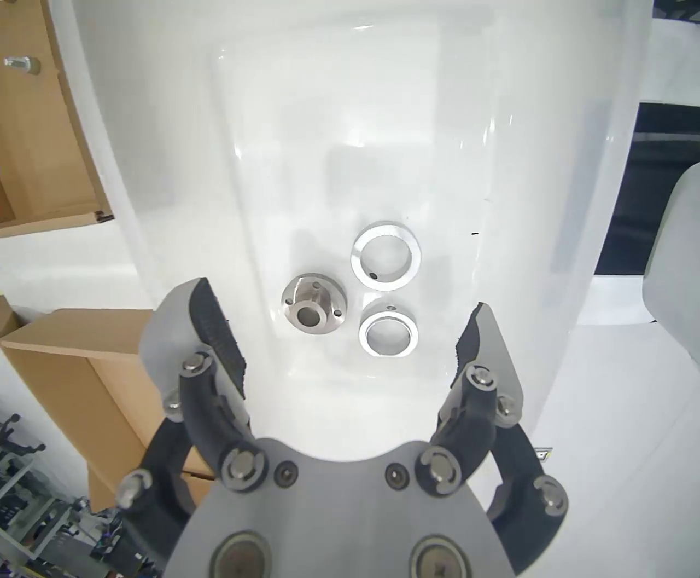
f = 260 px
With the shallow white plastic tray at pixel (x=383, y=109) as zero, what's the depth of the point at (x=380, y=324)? about 64 mm
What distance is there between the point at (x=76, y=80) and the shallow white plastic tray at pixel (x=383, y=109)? about 227 mm
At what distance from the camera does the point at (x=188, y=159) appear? about 189 mm
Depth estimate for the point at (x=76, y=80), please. about 169 mm
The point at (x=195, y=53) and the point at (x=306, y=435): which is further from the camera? the point at (x=306, y=435)
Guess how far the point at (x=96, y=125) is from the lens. about 183 mm
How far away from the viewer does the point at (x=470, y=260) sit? about 192 mm
